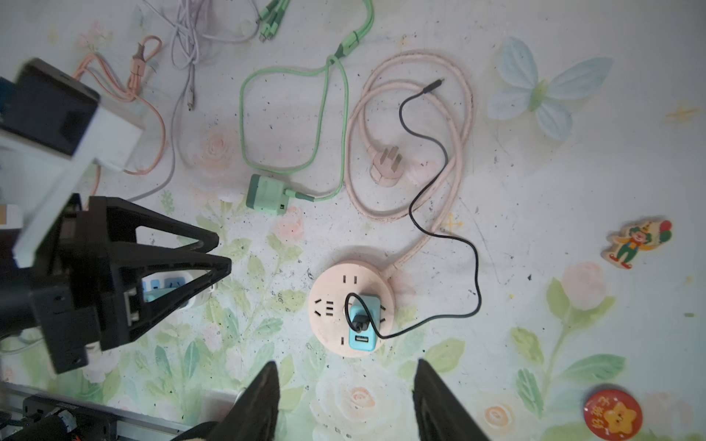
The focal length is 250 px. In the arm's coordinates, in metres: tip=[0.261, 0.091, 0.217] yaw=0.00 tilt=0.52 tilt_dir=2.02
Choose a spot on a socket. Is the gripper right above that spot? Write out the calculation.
Socket: pixel (332, 321)
Spot straight below the gripper: (383, 280)
Offset right in the image ≈ -0.059 m
Offset up in the image ≈ -0.045 m
Image right, in the arm's axes = (cos(yaw), sin(yaw)) = (cos(0.00), sin(0.00)) = (1.000, 0.000)
Image up, in the arm's axes = (-sin(yaw), cos(yaw)) = (0.000, 1.000)
Move = offset right * image right + offset up * image up = -0.059 * (1.000, 0.000) + (-0.045) * (0.000, 1.000) = (-0.059, -0.045) m
Goal = tip + move = (0.261, 0.091) + (-0.059, -0.045) = (0.202, 0.046) m
Length of the move = sqrt((-0.059)^2 + (-0.045)^2) = 0.074 m
Lined up (within 0.02 m)? 0.074 >= 0.02, so no
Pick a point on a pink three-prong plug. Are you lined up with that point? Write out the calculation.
Pink three-prong plug: pixel (388, 168)
Spot straight below the gripper: (383, 280)
Offset right in the image ≈ 0.005 m
Offset up in the image ≈ 0.115 m
Image right, in the arm's axes = (cos(yaw), sin(yaw)) = (cos(0.00), sin(0.00)) = (1.000, 0.000)
Image up, in the arm's axes = (-sin(yaw), cos(yaw)) = (0.000, 1.000)
Move = offset right * image right + offset up * image up = 0.005 * (1.000, 0.000) + 0.115 * (0.000, 1.000) = (0.005, 0.115) m
Goal = tip + move = (0.261, 0.091) + (0.005, 0.115) = (0.266, 0.206) m
Length of the move = sqrt(0.005^2 + 0.115^2) = 0.115 m
Lined up (within 0.02 m)? 0.115 >= 0.02, so no
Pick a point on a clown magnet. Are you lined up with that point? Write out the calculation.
Clown magnet: pixel (636, 243)
Spot straight below the gripper: (383, 280)
Offset right in the image ≈ 0.240 m
Offset up in the image ≈ 0.040 m
Image right, in the arm's axes = (cos(yaw), sin(yaw)) = (cos(0.00), sin(0.00)) = (1.000, 0.000)
Image up, in the arm's axes = (-sin(yaw), cos(yaw)) = (0.000, 1.000)
Move = offset right * image right + offset up * image up = 0.240 * (1.000, 0.000) + 0.040 * (0.000, 1.000) = (0.240, 0.040) m
Goal = tip + move = (0.261, 0.091) + (0.240, 0.040) = (0.501, 0.131) m
Length of the move = sqrt(0.240^2 + 0.040^2) = 0.243 m
Lined up (within 0.02 m)? 0.243 >= 0.02, so no
